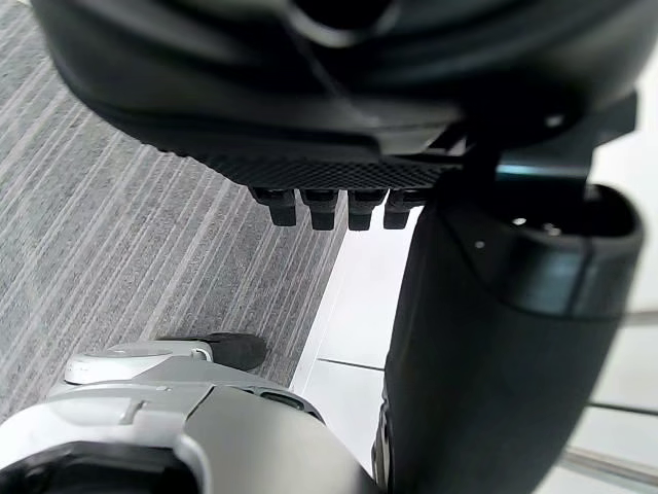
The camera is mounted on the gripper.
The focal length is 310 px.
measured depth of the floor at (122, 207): 22.0 in
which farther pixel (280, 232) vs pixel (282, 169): pixel (280, 232)
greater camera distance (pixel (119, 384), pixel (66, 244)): pixel (66, 244)
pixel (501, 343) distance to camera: 1.9 in
